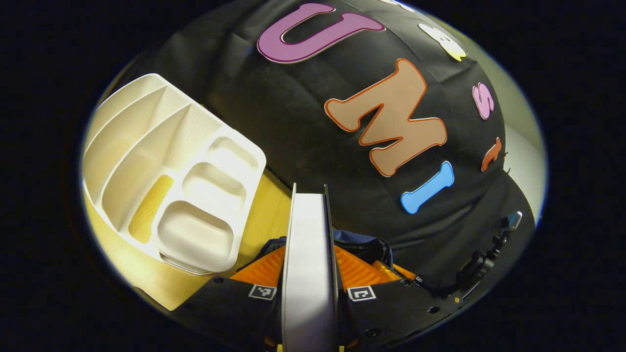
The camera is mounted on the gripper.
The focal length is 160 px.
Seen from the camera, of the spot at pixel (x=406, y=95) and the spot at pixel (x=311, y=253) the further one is the spot at pixel (x=406, y=95).
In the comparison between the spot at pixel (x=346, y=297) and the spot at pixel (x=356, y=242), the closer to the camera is the spot at pixel (x=346, y=297).
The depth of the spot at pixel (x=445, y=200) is fifty-four centimetres.
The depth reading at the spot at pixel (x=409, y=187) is forty-nine centimetres.
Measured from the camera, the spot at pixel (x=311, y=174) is forty-six centimetres away.
